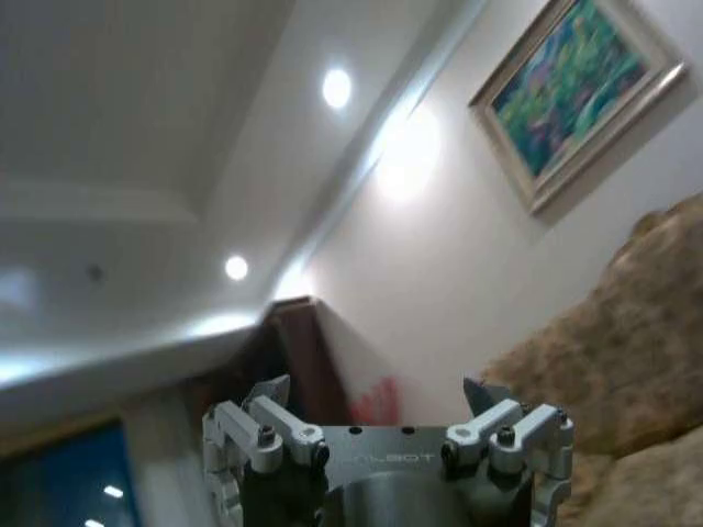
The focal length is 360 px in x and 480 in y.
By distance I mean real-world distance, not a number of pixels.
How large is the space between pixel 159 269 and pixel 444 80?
2264 millimetres

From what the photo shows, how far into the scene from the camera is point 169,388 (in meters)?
3.772

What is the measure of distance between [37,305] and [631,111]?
3.488m

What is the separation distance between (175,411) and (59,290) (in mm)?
1771

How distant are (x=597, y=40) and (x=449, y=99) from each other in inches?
31.55

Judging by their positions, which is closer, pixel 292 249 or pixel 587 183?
pixel 587 183

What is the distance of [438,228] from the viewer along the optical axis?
2.405 metres

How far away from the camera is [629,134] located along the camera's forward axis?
1.724 metres

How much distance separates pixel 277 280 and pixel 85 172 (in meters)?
1.840

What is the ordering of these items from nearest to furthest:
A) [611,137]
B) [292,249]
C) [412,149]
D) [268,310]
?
[611,137] < [412,149] < [268,310] < [292,249]

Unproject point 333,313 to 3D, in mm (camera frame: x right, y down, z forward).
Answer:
(-182, 286, 3099)

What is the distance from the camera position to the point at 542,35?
1.924 m

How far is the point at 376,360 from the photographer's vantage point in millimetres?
2804

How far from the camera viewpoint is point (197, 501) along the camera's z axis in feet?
11.545

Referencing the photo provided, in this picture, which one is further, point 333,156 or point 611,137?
point 333,156

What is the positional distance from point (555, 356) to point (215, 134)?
2.096 meters

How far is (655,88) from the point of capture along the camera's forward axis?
1.640m

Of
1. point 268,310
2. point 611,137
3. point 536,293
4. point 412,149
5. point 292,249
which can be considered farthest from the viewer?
point 292,249

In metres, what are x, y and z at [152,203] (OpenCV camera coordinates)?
(-1.312, -0.320, 2.309)

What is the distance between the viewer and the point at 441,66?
2.320m

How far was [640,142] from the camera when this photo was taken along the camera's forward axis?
1698mm

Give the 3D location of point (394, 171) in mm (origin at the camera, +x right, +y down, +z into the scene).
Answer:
(296, -535, 2616)

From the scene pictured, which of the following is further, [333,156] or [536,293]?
[333,156]
